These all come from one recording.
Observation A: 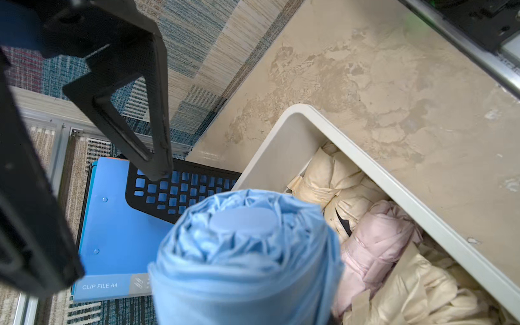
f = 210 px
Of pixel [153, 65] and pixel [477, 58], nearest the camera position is pixel [153, 65].
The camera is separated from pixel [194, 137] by 83 cm.
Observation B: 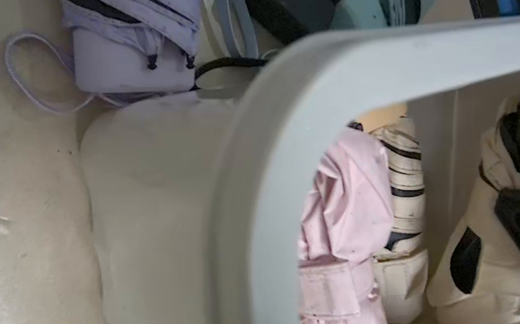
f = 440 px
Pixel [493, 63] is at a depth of 10 cm.
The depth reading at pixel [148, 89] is 18 cm.
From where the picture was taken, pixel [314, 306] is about 21 cm away.
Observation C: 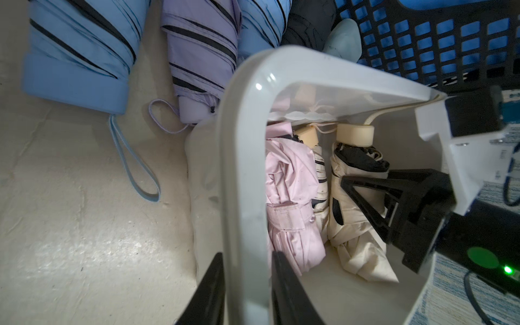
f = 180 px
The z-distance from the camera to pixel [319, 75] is 8 cm.
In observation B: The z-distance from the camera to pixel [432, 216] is 32 cm.
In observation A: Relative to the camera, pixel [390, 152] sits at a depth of 33 cm.
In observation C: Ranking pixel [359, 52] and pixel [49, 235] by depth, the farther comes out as pixel [359, 52].
